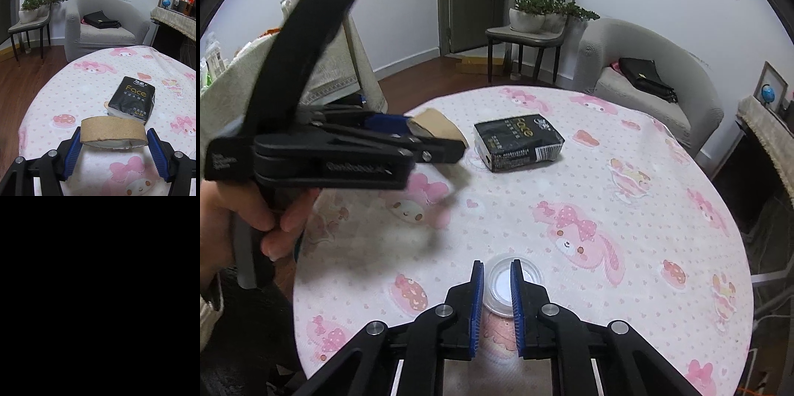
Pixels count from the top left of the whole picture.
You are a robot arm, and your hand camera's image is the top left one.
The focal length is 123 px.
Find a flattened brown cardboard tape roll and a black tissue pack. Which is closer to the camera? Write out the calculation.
Flattened brown cardboard tape roll: pixel (112, 130), depth ~ 10.0 cm
Black tissue pack: pixel (133, 98), depth ~ 16.3 cm
Compare the depths: 10.0 < 16.3
Closer to the camera: flattened brown cardboard tape roll
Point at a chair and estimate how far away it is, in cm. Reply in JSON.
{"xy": [33, 23], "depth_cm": 77.6}
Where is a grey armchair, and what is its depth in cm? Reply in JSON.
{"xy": [104, 31], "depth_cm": 90.8}
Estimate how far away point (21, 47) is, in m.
1.169
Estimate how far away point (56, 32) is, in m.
1.256
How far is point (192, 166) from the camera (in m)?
0.062
